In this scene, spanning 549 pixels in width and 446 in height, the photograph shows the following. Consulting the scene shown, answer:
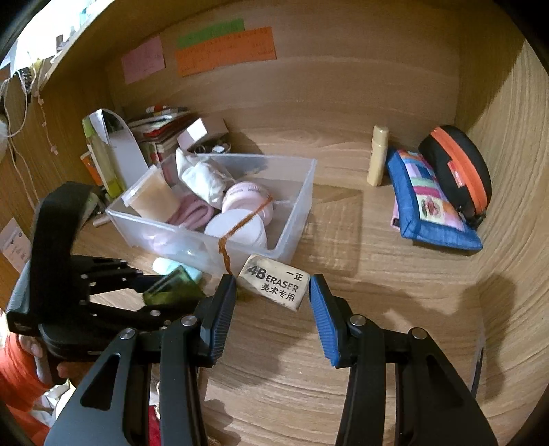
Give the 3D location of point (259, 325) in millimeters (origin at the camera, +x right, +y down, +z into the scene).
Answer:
(-11, 92, 186)

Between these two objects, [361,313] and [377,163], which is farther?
[377,163]

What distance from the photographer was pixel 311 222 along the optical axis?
0.28 metres

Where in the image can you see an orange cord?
[240, 223]

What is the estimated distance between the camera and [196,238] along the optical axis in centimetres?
18.0

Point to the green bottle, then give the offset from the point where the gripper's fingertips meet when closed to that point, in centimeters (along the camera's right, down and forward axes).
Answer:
[172, 292], offset (-8.9, 2.1, 3.9)

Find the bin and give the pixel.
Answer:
(299, 213)

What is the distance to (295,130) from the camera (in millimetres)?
354

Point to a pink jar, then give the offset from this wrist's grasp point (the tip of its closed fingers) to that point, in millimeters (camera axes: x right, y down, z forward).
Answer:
(247,199), offset (-27, -68, 101)

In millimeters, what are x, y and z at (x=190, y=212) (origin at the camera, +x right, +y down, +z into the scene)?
(-114, -22, 285)

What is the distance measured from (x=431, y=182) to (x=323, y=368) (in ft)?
0.82

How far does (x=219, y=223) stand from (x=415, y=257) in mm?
236

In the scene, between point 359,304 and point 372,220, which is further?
point 372,220

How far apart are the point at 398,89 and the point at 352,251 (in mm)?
270

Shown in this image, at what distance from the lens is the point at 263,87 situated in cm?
31.0

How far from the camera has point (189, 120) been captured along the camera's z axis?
369 mm

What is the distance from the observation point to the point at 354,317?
0.08 m

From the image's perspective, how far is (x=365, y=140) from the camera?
322 millimetres

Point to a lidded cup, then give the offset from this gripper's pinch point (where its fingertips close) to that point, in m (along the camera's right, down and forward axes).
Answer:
(154, 196), offset (-0.145, -0.076, 0.102)

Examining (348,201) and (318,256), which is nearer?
(318,256)

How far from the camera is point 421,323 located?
157mm

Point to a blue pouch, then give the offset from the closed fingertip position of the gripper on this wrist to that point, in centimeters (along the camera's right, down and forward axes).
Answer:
(429, 202), offset (18.0, -6.5, 6.4)

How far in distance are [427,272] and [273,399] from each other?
0.21m
